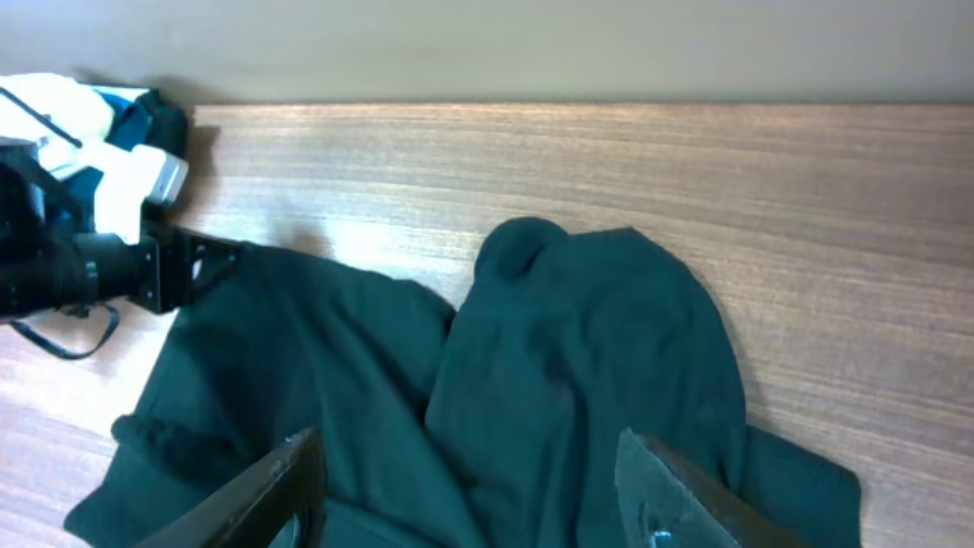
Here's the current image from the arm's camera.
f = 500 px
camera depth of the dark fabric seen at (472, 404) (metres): 0.355
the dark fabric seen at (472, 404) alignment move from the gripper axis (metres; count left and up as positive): (0.008, -0.163)
